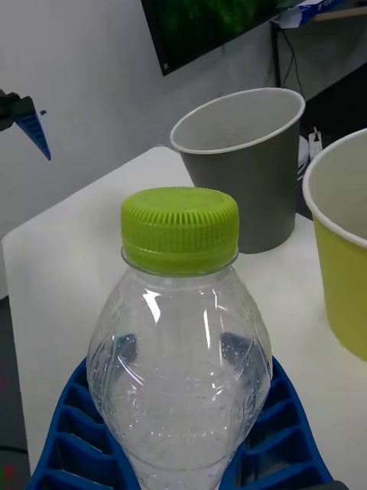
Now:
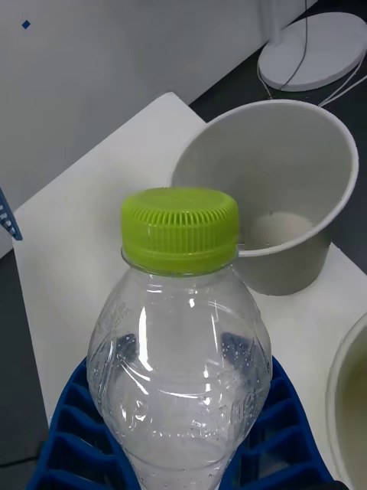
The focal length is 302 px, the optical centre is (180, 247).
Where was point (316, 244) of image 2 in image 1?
[285, 152]
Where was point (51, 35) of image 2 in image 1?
[61, 122]
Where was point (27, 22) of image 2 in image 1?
[44, 111]
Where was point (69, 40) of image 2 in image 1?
[74, 127]
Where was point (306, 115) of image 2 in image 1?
[268, 96]
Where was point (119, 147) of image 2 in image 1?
[116, 179]
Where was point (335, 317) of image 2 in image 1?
[309, 259]
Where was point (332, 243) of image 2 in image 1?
[297, 213]
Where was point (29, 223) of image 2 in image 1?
[24, 237]
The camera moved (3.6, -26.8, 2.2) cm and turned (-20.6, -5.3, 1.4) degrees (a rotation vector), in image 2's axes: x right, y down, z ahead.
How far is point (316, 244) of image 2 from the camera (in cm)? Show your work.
Same point in image 1: (285, 152)
Lens distortion: small
Without the rotation = (285, 152) rotated by (20.6, 5.3, -1.4) degrees = (341, -2)
Parallax in y = -2 − 244 = -246 px
Pixels from centre = -2 − 247 = -249 px
Depth = (focal length × move down − pixels from centre × move ahead) / parallax = (302 × (-26.8) − (-249) × 2.2) / (-246) = (-8093.6 − (-547.8)) / (-246) = -7545.8 / (-246) = 30.7 cm
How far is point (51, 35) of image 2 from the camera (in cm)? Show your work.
Same point in image 1: (61, 122)
Lens distortion: small
Without the rotation = (61, 122) rotated by (20.6, 5.3, -1.4) degrees = (62, -23)
Parallax in y = -23 − 35 = -58 px
Pixels from centre = -23 − 247 = -270 px
Depth = (focal length × move down − pixels from centre × move ahead) / parallax = (302 × (-26.8) − (-270) × 2.2) / (-58) = (-8093.6 − (-594)) / (-58) = -7499.6 / (-58) = 129.3 cm
